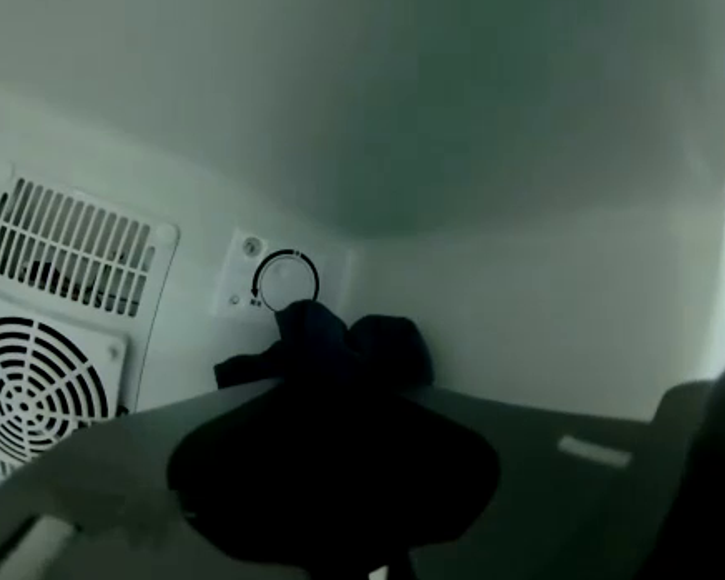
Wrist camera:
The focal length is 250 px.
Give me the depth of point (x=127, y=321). Approx. 9.1 centimetres.
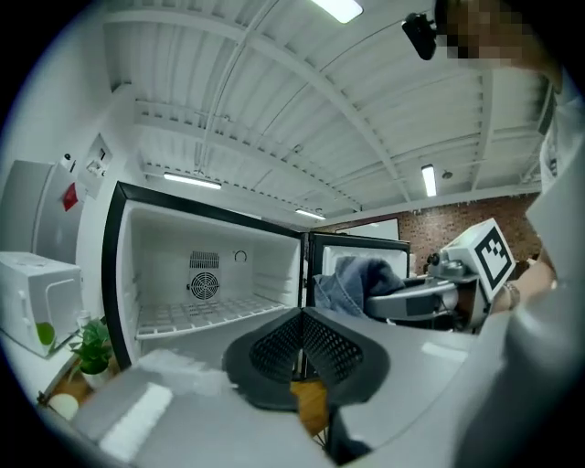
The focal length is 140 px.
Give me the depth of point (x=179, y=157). Approx. 204.7 centimetres.
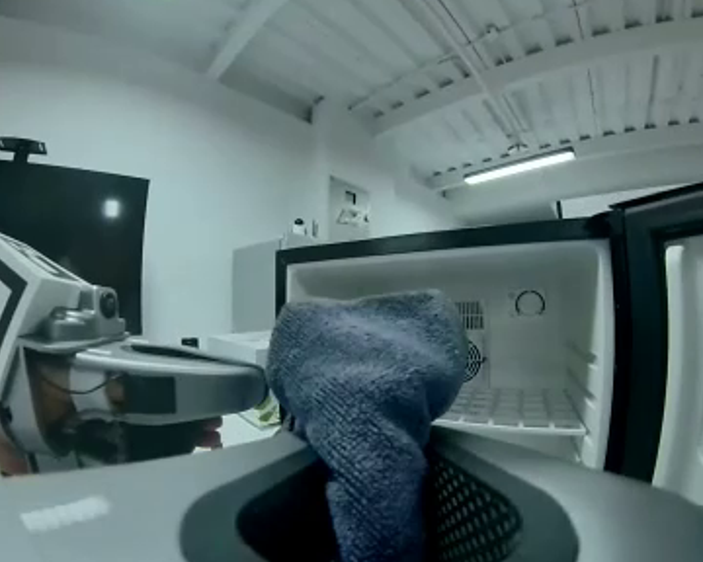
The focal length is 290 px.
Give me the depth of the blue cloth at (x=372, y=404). Approx. 7.8 centimetres.
